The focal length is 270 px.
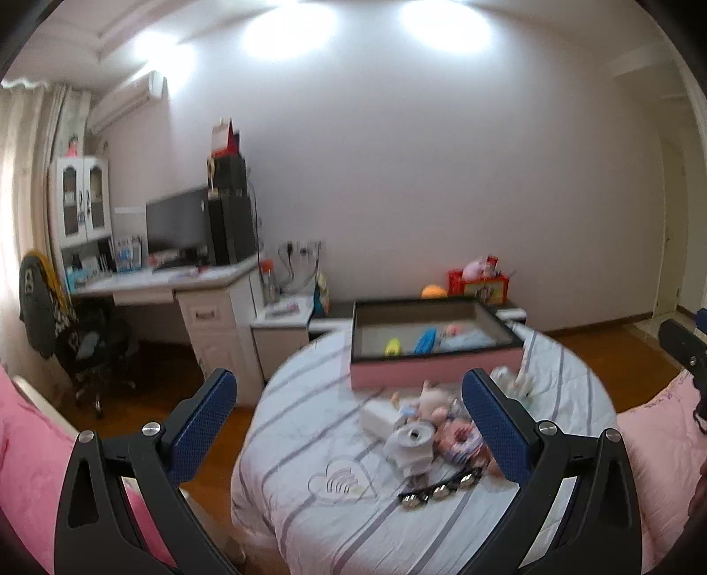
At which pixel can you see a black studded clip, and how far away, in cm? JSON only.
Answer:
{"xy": [437, 488], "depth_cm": 20.3}

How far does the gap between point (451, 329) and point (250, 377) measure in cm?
111.3

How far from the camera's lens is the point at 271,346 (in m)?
1.357

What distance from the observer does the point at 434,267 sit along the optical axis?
158.2 cm

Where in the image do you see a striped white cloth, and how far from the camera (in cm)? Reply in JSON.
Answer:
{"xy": [309, 464], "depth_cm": 25.9}

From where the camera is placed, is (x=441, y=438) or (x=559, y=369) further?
(x=559, y=369)

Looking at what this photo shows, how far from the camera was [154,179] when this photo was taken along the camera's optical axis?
1.495m

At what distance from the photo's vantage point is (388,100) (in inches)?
51.21

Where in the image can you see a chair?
[75, 336]

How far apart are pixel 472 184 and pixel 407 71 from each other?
2.668 ft

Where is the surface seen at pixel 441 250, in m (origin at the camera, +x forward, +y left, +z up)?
(1.549, -0.568, 0.245)

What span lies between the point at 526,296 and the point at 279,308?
1.628 meters

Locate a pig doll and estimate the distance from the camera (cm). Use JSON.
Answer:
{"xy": [427, 402], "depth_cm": 28.5}

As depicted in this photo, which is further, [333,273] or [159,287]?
[333,273]

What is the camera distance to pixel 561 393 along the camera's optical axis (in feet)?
0.968

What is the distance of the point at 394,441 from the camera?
24.7 centimetres

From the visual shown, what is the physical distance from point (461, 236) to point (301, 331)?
1076 millimetres

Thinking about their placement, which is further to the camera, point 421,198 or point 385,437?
point 421,198

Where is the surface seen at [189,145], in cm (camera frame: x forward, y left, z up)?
(141.9, 105.8, 98.1)

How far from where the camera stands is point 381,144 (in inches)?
54.71

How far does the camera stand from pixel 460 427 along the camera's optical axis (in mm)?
265
